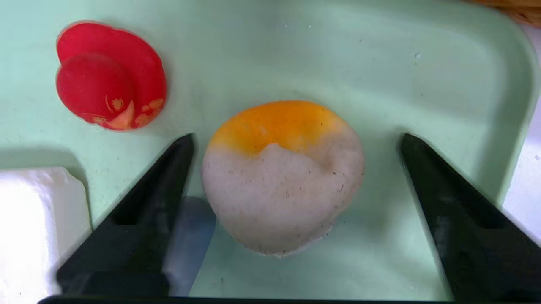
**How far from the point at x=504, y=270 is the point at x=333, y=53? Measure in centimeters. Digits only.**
11.0

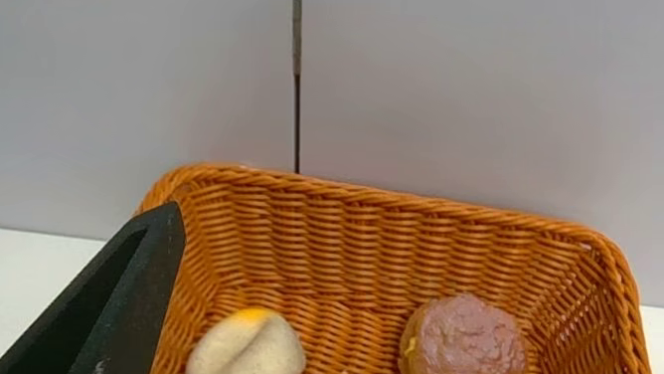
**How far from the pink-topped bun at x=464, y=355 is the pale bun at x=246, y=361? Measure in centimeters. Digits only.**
12.1

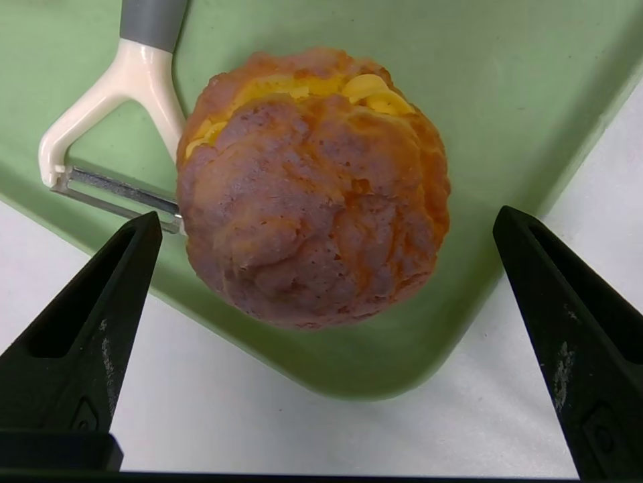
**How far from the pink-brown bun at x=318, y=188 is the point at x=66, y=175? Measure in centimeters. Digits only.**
11.8

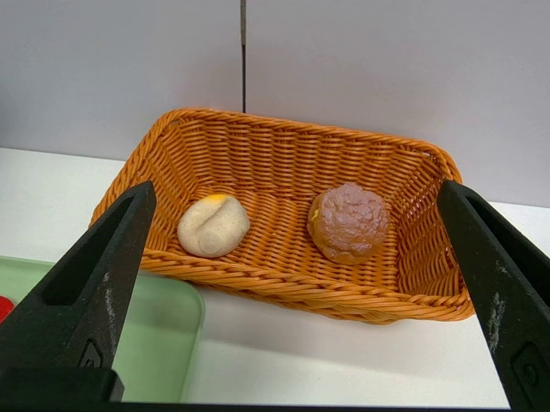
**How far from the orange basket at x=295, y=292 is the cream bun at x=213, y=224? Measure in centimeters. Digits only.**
11.2

